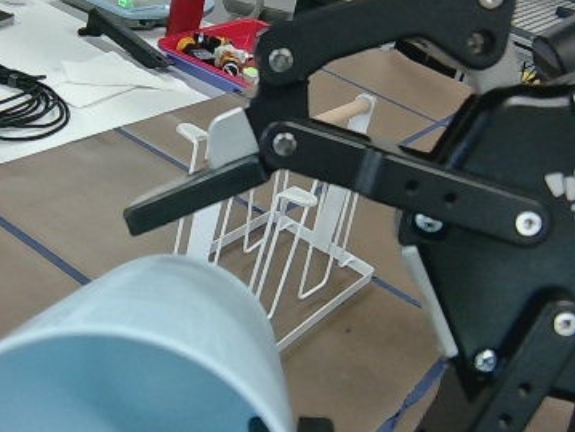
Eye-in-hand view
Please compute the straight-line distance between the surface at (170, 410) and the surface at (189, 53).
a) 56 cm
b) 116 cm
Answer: b) 116 cm
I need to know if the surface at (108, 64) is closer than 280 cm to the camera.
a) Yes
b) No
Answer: a) Yes
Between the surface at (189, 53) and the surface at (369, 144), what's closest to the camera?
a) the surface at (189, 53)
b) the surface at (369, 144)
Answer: b) the surface at (369, 144)
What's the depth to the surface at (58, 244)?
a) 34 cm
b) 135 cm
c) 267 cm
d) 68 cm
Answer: d) 68 cm
